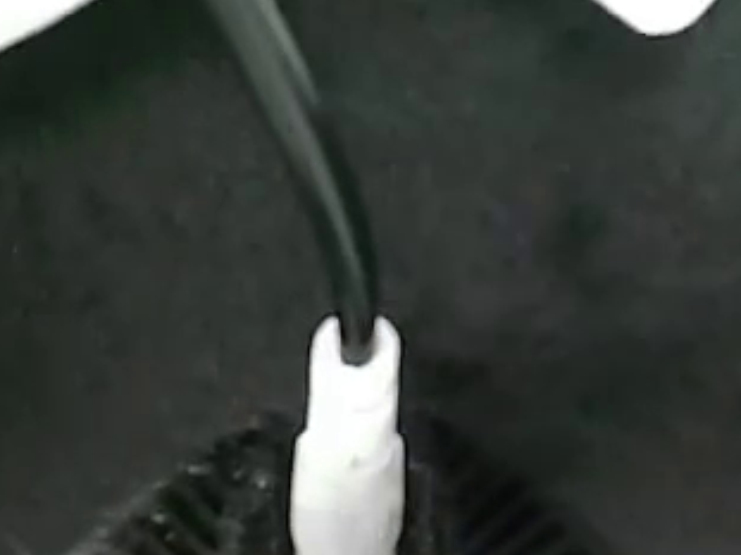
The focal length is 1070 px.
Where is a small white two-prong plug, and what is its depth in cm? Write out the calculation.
Pixel: (341, 520)
Edge pixels: (289, 503), (403, 503)
Size in pixels = 403 - 289 = 114 px
Actual size ~ 1.3 cm
Depth = focal length * actual size / size in pixels = 1070 * 1.3 / 114 = 12.2 cm
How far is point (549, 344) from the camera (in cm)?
13.3
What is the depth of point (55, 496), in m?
0.154
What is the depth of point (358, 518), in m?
0.121
